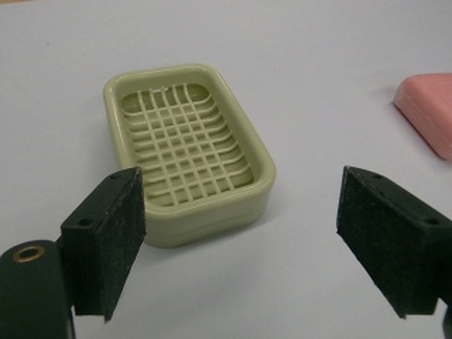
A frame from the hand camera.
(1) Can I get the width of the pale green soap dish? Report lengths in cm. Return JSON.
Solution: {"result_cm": 8.3}
